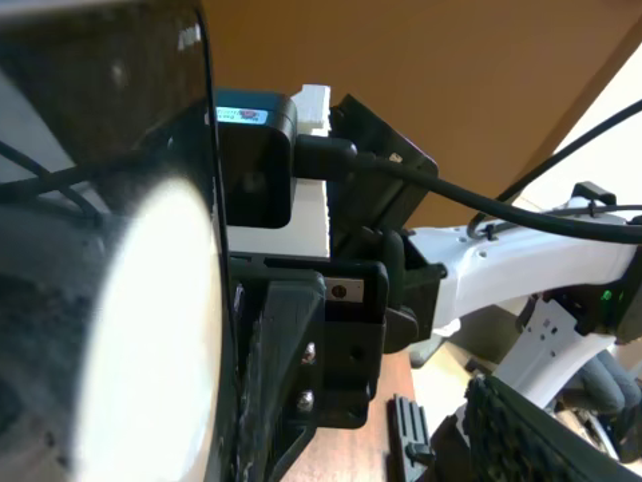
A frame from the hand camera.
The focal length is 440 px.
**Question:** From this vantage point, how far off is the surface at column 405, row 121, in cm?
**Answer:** Close to 84.4 cm.

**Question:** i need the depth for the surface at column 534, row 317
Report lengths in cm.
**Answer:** It's roughly 43.1 cm from the lens.

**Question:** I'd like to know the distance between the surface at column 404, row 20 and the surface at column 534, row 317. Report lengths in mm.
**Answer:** Best guess: 596 mm.

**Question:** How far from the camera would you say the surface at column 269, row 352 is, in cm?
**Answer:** Somewhere near 13.8 cm.

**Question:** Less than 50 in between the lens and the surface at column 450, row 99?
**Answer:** Yes.

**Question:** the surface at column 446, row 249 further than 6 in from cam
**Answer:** Yes.

